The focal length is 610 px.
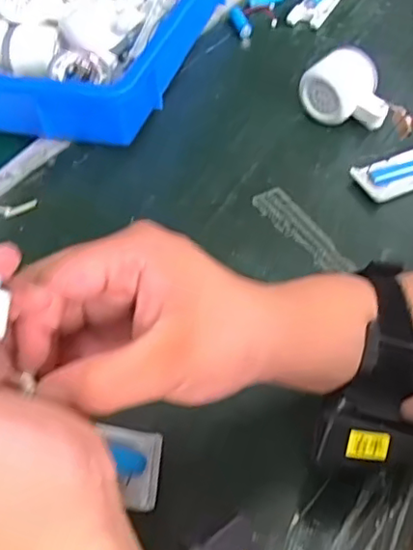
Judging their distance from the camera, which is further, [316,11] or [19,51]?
[316,11]

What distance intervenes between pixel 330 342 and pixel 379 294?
0.161 ft

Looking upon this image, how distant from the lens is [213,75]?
2.145 feet

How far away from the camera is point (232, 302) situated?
0.962 ft

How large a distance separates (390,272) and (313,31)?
465 mm

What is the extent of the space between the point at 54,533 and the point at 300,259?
1.038 ft

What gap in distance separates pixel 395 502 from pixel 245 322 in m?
0.15

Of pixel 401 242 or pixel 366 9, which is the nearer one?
pixel 401 242

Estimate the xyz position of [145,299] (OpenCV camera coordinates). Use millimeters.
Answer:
(-28, 11, 287)

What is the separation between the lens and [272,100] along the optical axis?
657mm

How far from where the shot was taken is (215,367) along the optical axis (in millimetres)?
283

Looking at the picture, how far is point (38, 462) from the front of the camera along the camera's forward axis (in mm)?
204

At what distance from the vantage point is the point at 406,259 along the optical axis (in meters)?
0.47

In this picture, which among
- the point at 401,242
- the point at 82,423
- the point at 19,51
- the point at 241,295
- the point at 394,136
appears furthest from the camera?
the point at 19,51

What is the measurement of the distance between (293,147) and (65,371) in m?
0.37

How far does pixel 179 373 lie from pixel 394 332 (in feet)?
0.39

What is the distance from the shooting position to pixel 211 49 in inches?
26.48

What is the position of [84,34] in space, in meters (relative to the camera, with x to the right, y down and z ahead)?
(-0.122, -0.241, 0.606)

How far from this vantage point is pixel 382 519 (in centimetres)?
34.4

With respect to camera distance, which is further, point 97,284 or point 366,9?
point 366,9

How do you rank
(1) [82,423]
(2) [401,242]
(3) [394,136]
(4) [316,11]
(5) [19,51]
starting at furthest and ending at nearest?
(4) [316,11]
(5) [19,51]
(3) [394,136]
(2) [401,242]
(1) [82,423]

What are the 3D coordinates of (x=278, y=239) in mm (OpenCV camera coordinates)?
(59, -29, 496)

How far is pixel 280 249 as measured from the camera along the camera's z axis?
0.49m
